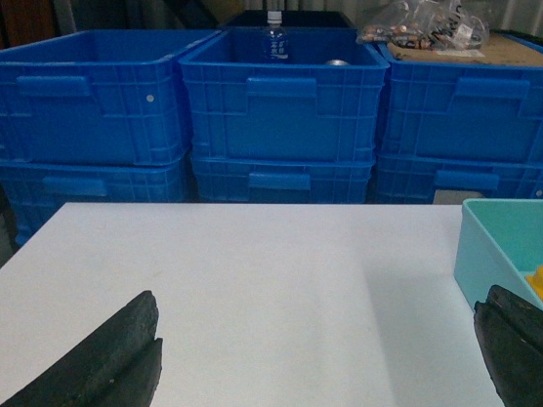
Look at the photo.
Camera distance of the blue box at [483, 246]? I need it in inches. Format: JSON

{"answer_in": 15.2}

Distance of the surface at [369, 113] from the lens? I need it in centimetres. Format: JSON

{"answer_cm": 61.3}

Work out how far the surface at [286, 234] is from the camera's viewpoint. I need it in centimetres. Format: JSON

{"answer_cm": 56.3}

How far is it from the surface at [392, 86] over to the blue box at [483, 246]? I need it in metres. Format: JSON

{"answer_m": 0.332}

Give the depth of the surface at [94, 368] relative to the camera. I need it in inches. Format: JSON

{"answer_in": 3.0}

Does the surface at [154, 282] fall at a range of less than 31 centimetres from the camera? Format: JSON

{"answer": false}

